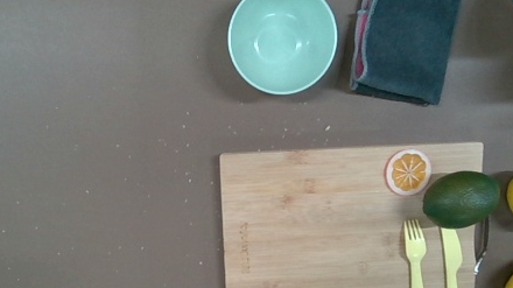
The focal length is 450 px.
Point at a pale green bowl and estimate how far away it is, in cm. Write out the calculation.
Position in the image: (283, 26)
Edges: (229, 37), (337, 37)
Apparent size = 337 - 229 = 108 px
True size ~ 11.9 cm
Depth = focal length * true size / apparent size = 450 * 11.9 / 108 = 49.6 cm
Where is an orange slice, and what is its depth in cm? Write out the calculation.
Position in the image: (408, 168)
Edges: (408, 149), (408, 195)
Apparent size = 195 - 149 = 46 px
True size ~ 5.7 cm
Depth = focal length * true size / apparent size = 450 * 5.7 / 46 = 55.8 cm
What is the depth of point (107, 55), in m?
0.543
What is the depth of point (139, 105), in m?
0.555
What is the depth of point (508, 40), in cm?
54.7
